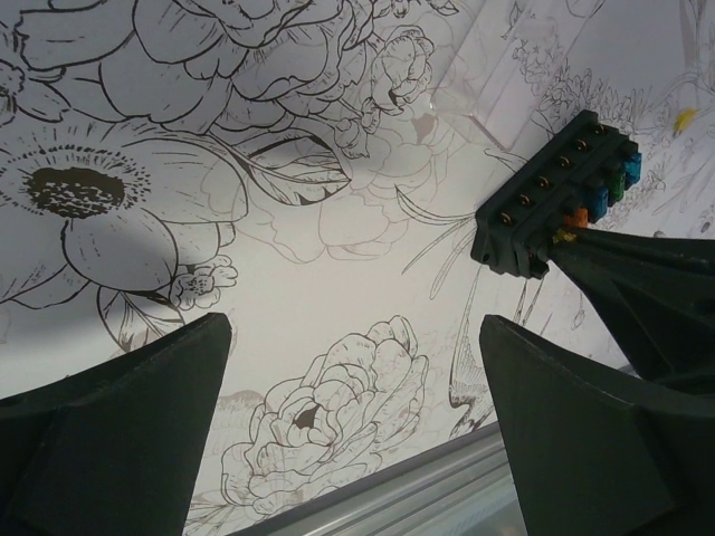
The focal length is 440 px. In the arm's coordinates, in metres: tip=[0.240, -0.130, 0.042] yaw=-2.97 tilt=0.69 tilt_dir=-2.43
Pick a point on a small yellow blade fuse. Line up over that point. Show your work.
Small yellow blade fuse: pixel (686, 116)
Where the gripper would land: (286, 272)
Offset right in the picture ~ 0.343 m
Offset up in the picture ~ 0.021 m
Picture right, in the arm's axes = (cos(yaw), sin(yaw)) = (cos(-2.97), sin(-2.97)) = (-0.985, -0.171)
Picture up, in the arm's axes = (-sin(yaw), cos(yaw)) = (0.171, -0.985)
Move = offset right * picture right + offset up * picture up = 0.343 * (-0.985, -0.171) + 0.021 * (0.171, -0.985) = (-0.334, -0.079) m
Goal = tip + move = (0.240, -0.130) + (-0.334, -0.079) = (-0.094, -0.209) m
Length of the move = sqrt((-0.334)**2 + (-0.079)**2) = 0.343 m
Lined up already (within 0.02 m)? 0.343 >= 0.02, so no
